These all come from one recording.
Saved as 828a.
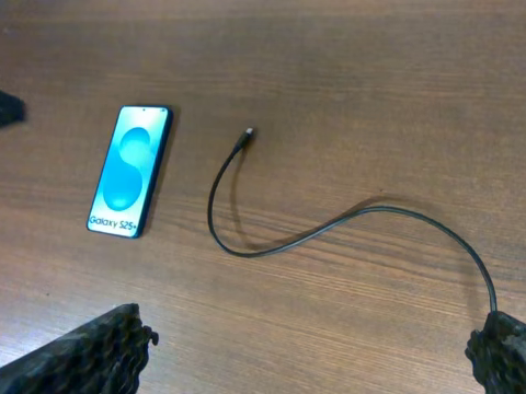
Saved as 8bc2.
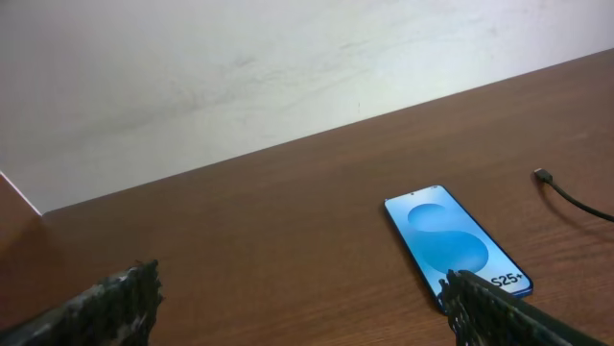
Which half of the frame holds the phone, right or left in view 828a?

Left.

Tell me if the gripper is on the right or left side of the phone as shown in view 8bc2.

Left.

